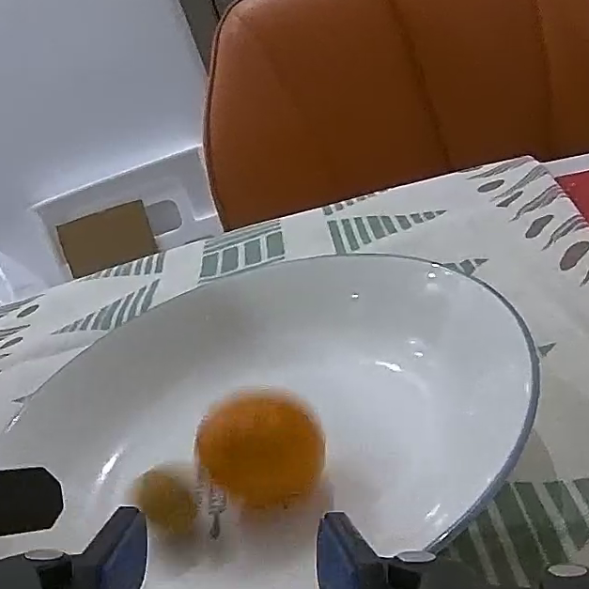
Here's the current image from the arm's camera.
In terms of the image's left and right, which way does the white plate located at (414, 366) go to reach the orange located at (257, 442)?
left
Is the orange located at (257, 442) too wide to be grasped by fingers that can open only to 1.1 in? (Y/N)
Y
